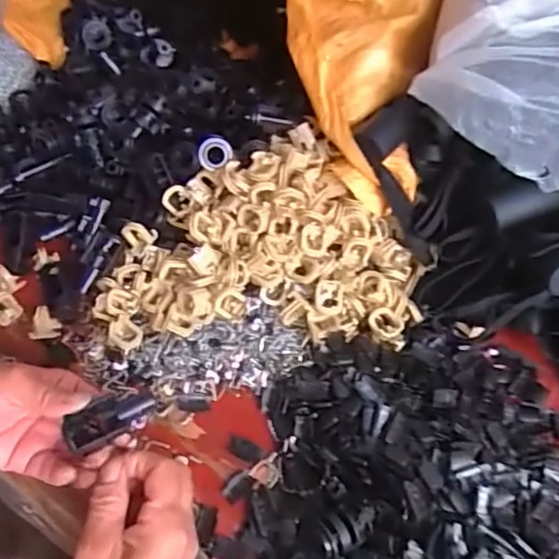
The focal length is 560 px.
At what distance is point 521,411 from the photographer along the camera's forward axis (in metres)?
0.43

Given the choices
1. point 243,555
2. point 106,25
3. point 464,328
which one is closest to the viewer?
point 243,555

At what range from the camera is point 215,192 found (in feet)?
1.55

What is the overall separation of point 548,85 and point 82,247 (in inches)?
14.50

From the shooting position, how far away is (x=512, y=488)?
15.05 inches

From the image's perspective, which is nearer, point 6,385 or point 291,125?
point 6,385

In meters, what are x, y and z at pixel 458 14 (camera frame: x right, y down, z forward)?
(0.133, -0.197, 0.419)

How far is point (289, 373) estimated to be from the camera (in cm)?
43.0

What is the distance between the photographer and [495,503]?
0.37m

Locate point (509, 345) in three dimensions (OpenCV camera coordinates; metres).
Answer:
(0.195, 0.056, 0.476)

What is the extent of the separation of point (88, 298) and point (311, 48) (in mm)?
266

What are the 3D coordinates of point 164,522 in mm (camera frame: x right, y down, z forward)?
(-61, 128, 298)

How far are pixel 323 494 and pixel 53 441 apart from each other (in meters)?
0.18

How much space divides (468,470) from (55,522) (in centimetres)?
27.2

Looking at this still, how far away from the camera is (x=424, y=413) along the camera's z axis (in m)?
0.40

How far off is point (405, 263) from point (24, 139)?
363mm

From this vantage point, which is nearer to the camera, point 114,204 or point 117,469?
point 117,469

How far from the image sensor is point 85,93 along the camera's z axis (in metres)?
0.51

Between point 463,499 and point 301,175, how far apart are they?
26.7 centimetres

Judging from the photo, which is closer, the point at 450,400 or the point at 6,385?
the point at 6,385

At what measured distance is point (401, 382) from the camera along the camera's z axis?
41.4cm

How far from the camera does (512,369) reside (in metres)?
0.46

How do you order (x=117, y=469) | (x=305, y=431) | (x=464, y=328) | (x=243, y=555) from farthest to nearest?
1. (x=464, y=328)
2. (x=305, y=431)
3. (x=243, y=555)
4. (x=117, y=469)
